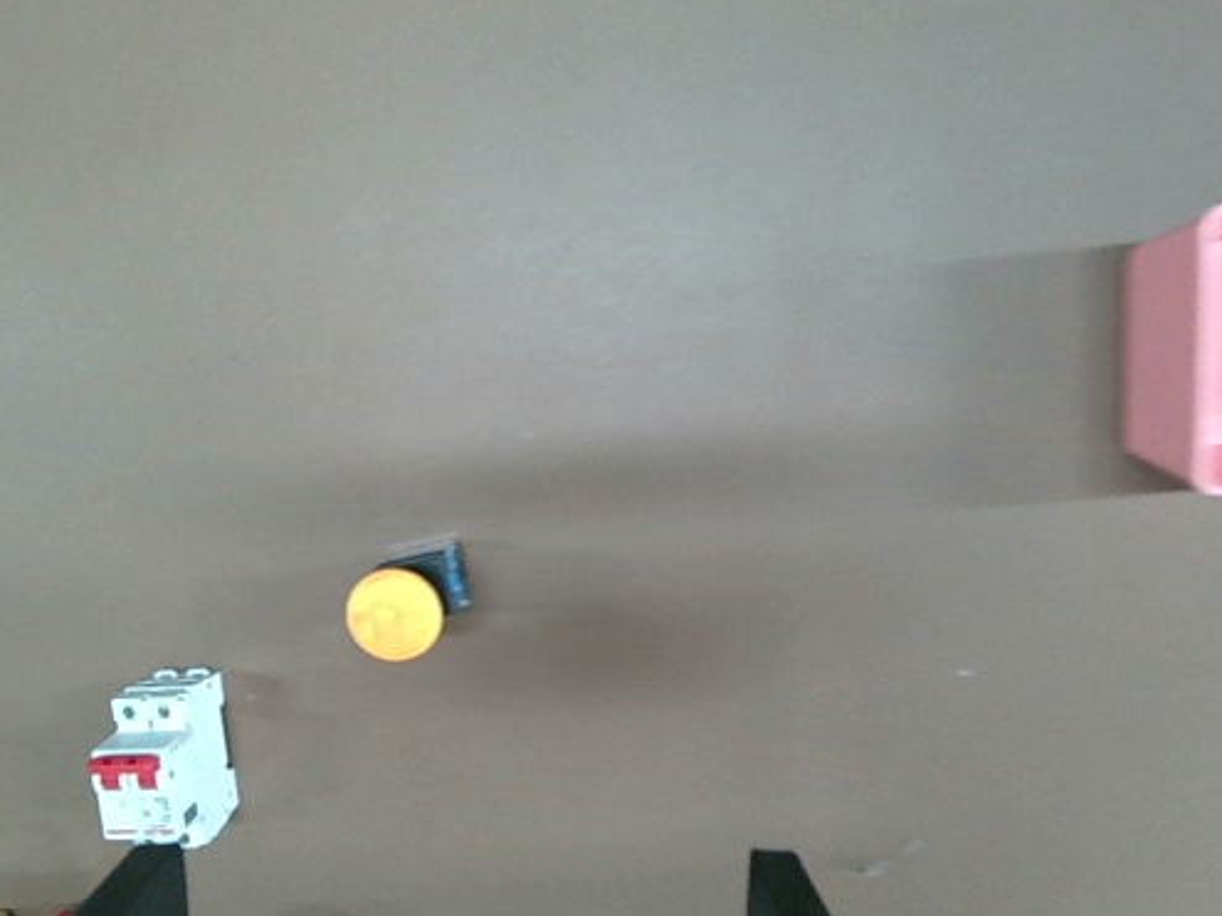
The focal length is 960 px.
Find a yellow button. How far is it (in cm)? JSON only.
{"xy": [393, 608], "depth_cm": 39.3}
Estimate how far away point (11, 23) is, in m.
0.437
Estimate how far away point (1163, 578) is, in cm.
44.1
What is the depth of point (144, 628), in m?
0.484
